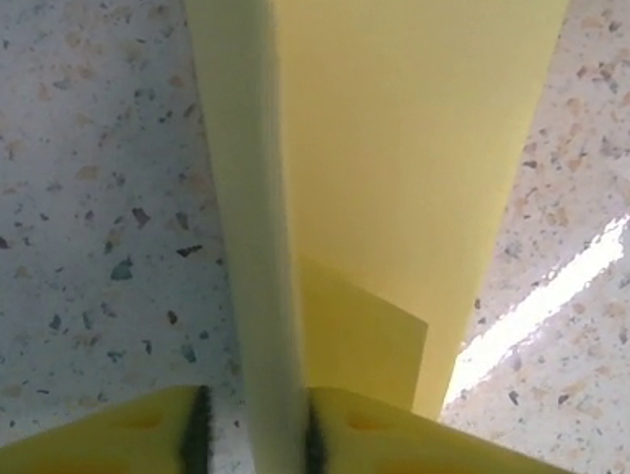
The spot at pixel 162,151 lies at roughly 0.105 m from the camera.
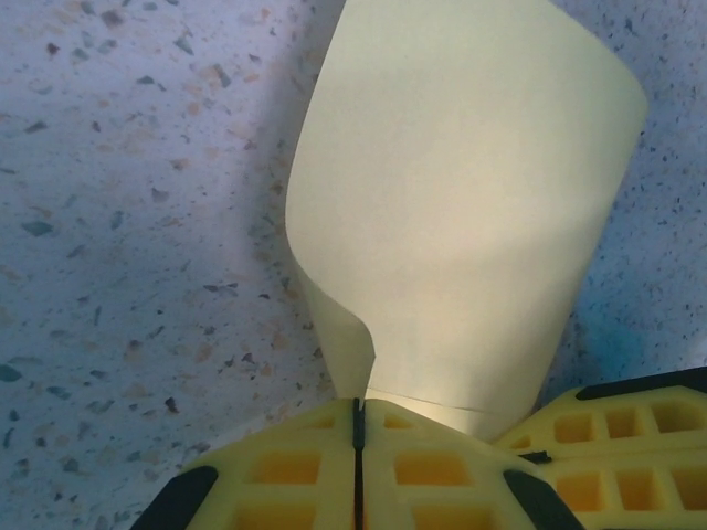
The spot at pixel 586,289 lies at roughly 0.140 m from the camera.
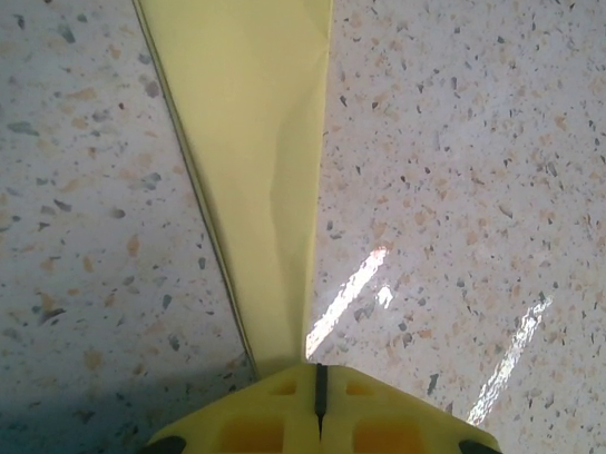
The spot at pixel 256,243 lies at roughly 0.093 m from the camera.
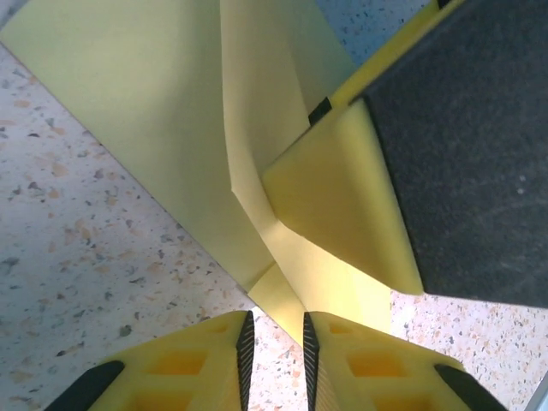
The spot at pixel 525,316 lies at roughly 0.197 m from the camera.
